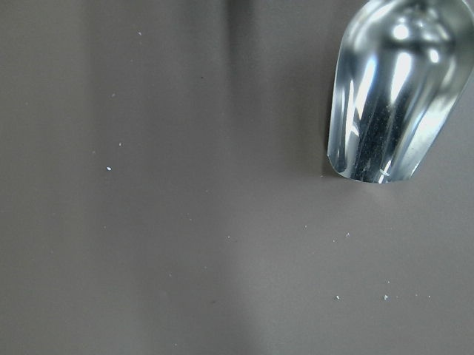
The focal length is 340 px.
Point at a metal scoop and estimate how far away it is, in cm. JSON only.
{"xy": [405, 62], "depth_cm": 25.7}
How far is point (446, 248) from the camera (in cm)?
29.0
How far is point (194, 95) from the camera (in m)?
0.293
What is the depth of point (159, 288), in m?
0.301
